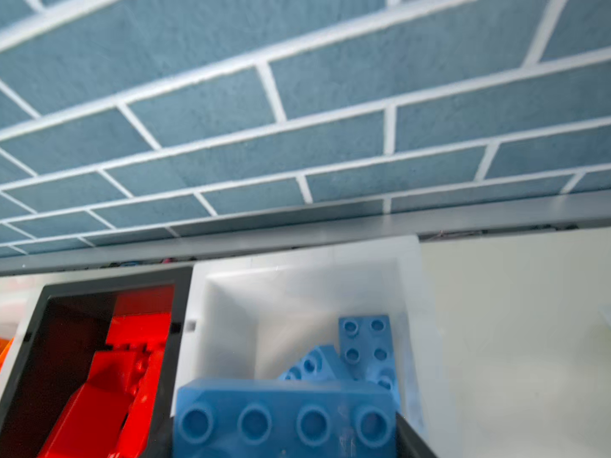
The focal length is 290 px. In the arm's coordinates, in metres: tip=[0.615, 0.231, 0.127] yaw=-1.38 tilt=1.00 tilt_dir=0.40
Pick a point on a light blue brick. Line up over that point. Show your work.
Light blue brick: pixel (284, 440)
Where the gripper would land: (278, 425)
Offset right in the picture: about 0.010 m
Offset up in the picture: about -0.003 m
Picture right, in the arm's axes = (cos(yaw), sin(yaw)) = (cos(-1.38), sin(-1.38)) = (0.190, -0.982)
Picture up, in the arm's axes = (-sin(yaw), cos(yaw)) = (0.982, 0.190)
Move = offset right * picture right + offset up * picture up = 0.010 * (0.190, -0.982) + (-0.003) * (0.982, 0.190) = (-0.001, -0.010) m
Target = tip + move = (0.615, 0.231) + (-0.001, -0.010) = (0.614, 0.221) m
Distance to move = sqrt((-0.001)^2 + (-0.010)^2) = 0.010 m
Already lined up (within 0.02 m)? 0.010 < 0.02, so yes
